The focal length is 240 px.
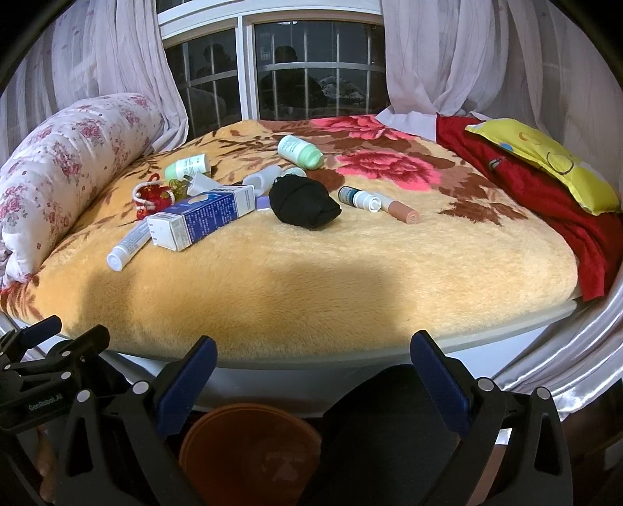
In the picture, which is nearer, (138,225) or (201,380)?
(201,380)

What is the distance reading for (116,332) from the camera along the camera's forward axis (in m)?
0.163

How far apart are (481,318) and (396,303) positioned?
7.8cm

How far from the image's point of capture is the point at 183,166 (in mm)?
347

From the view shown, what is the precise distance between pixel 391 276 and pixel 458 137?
0.564 meters

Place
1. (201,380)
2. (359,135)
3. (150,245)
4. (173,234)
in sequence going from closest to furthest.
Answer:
(201,380), (173,234), (150,245), (359,135)

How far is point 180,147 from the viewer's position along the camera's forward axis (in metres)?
0.600

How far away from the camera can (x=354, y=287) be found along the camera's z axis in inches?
6.86

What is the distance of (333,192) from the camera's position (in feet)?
1.118

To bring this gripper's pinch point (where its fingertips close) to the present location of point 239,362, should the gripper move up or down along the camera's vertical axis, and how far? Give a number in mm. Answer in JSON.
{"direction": "down", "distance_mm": 37}

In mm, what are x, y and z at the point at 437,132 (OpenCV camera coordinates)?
(344, -383, 525)

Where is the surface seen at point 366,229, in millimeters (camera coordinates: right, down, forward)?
(50, -38, 222)

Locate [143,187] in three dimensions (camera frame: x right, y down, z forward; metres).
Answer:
(-0.243, -0.117, 0.262)

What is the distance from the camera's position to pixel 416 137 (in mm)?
540

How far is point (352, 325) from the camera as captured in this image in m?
0.162

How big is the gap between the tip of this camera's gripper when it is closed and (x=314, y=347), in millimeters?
41

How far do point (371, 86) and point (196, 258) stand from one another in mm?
850

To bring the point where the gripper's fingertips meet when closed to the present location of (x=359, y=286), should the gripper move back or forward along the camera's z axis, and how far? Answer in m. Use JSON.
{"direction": "forward", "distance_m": 0.046}

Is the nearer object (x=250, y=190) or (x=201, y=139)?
(x=250, y=190)

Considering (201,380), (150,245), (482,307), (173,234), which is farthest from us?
(150,245)

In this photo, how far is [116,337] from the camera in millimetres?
164

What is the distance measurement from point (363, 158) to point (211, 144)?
0.416 metres

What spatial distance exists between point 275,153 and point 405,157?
278mm

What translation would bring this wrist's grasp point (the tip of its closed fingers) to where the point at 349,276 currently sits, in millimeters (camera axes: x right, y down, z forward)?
(26, -31, 51)

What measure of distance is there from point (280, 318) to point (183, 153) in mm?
601

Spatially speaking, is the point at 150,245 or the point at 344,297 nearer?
the point at 344,297

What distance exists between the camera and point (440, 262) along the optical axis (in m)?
0.183
